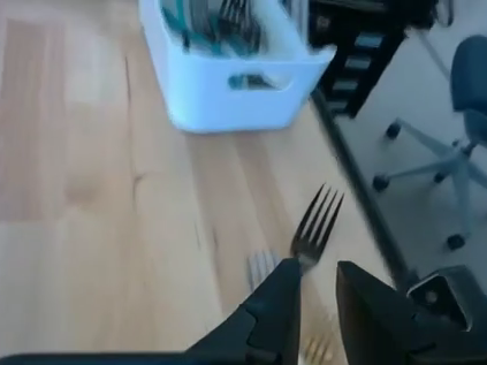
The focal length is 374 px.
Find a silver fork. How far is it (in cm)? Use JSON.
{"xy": [315, 224], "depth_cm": 30.8}
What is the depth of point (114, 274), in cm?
23.8
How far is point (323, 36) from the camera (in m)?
0.549
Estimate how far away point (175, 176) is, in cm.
29.4
